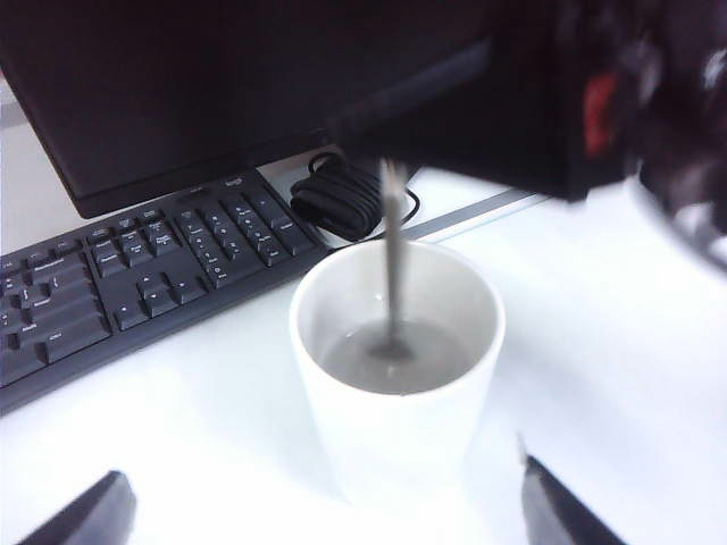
**Question:** What depth would a depth sensor at the camera report for the spot at [535, 65]?
**Answer:** I'd say 5.9 inches.

**Question:** How far does the spot at [535, 65] sit from the spot at [206, 443]?
**Answer:** Looks like 10.2 inches.

**Question:** How far from the camera would you say the spot at [206, 443] is?
**Answer:** Its depth is about 11.7 inches.

**Question:** The spot at [332, 463] to the spot at [31, 263], how far?
**Answer:** The distance is about 11.1 inches.

**Question:** Is it the spot at [364, 144] or the spot at [31, 263] that's farther from the camera?
**Answer:** The spot at [31, 263], I'd say.

**Question:** Quick check: how far is the spot at [523, 56] from the spot at [364, 144]?
**Answer:** Around 2.3 inches.

**Question:** In terms of depth, which comes first from the camera: the spot at [332, 463] or the spot at [412, 28]?
**Answer:** The spot at [332, 463] is closest.

**Question:** Let me know the depth of the spot at [523, 56].
**Answer:** It's roughly 5.9 inches from the lens.

